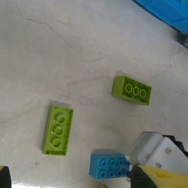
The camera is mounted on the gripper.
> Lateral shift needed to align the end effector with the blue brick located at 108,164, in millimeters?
Right: 57mm
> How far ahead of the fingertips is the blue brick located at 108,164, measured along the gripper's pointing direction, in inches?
Roughly 5.9in
